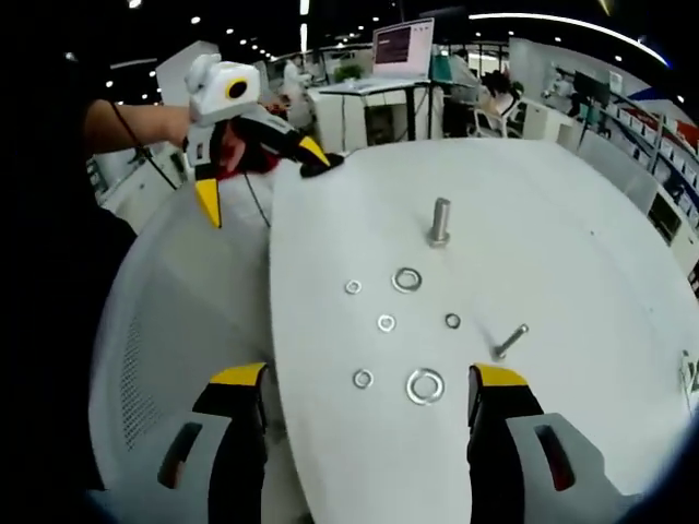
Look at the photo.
Say the depth of the spot at (300, 187). Round it.
=> roughly 45 cm
Looking at this photo, is the spot at (363, 402) or the spot at (318, 189) farther from where the picture was taken?
=> the spot at (318, 189)
Tell me the distance from the viewpoint to the spot at (486, 174). Round it.
=> roughly 43 cm
What depth does the camera see the spot at (389, 456) at? Round it.
=> roughly 15 cm
what's the real distance the spot at (363, 402) to the spot at (389, 456)
Round it.
=> roughly 6 cm
Estimate how far from the lens the spot at (232, 131) is. Round it.
=> roughly 21 cm
Under 40 cm from the camera, the spot at (272, 355)? Answer yes or no.
=> yes
Q: distance between the spot at (486, 174) and the spot at (318, 189)? Round it.
=> roughly 37 cm
